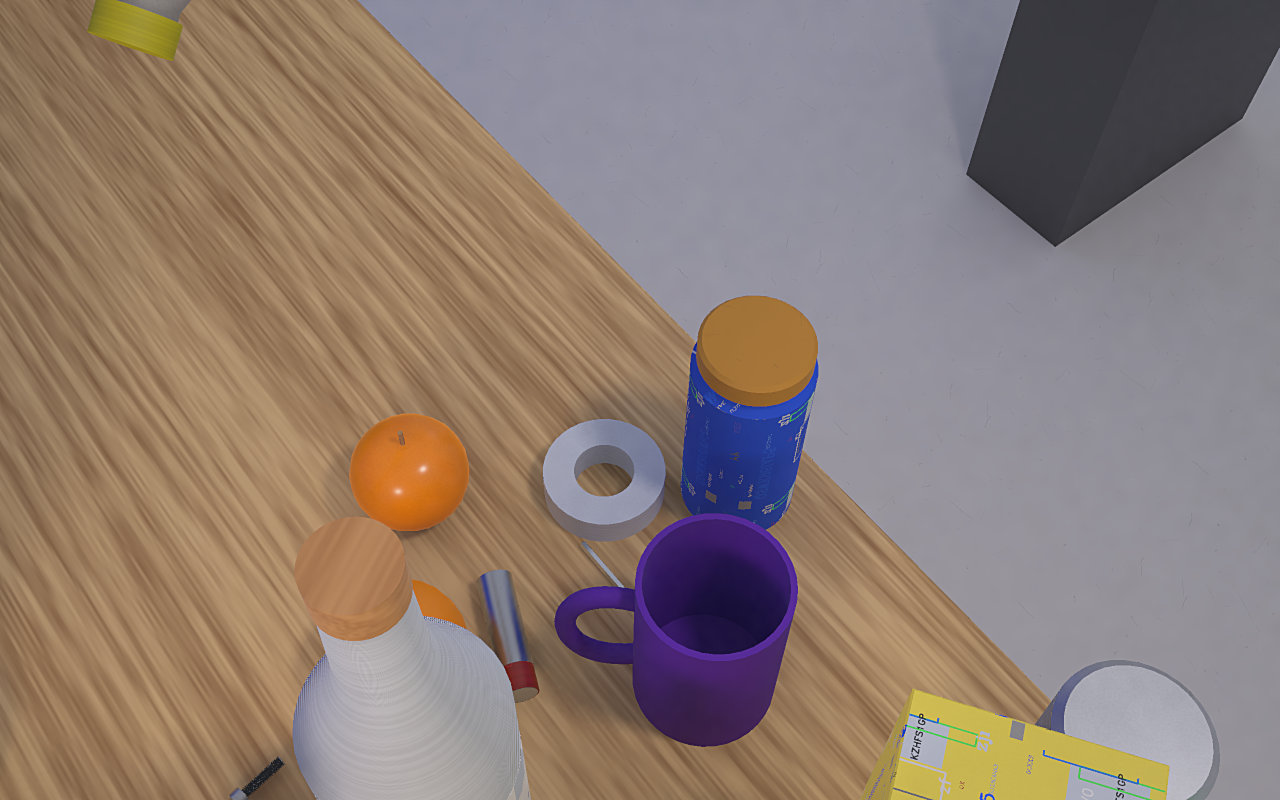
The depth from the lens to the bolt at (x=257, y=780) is 634 mm.
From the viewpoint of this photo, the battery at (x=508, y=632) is 665 mm away.
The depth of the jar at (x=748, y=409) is 617 mm.
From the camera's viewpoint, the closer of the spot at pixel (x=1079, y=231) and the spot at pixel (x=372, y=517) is the spot at pixel (x=372, y=517).
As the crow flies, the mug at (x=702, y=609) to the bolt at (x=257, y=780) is 228 mm.
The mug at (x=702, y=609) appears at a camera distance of 682 mm.
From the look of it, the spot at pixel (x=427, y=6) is 2014 mm from the camera.
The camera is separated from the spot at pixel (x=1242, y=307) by 1721 mm.
